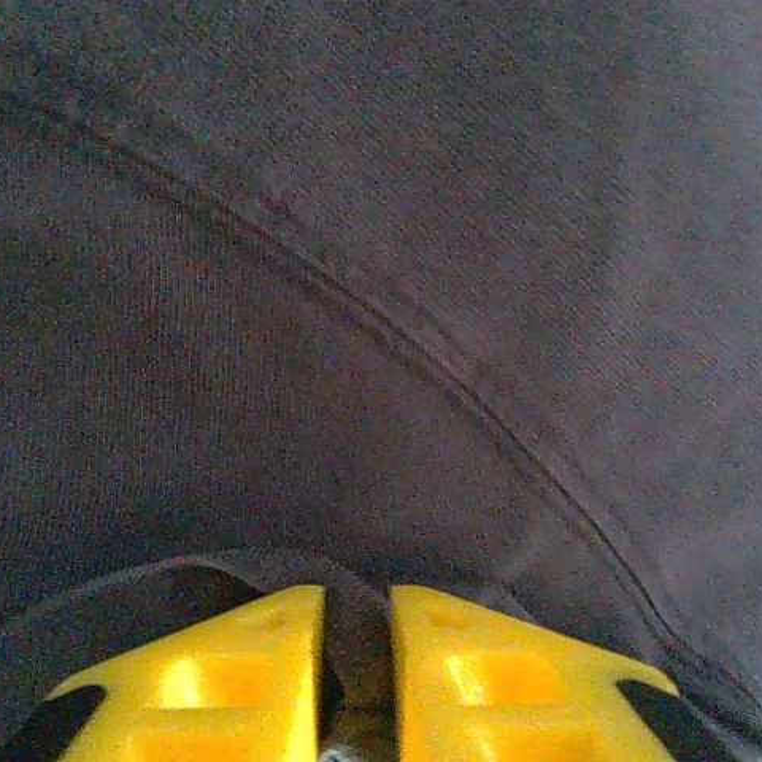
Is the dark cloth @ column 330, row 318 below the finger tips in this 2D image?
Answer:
No.
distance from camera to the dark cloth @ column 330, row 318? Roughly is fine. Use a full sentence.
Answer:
The z-distance from the camera to the dark cloth @ column 330, row 318 is 10 cm.
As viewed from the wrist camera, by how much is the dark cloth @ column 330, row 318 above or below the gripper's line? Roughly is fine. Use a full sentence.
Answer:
In the end effector frame, the vertical misalignment between the approach axis and the dark cloth @ column 330, row 318 is 4 cm up.
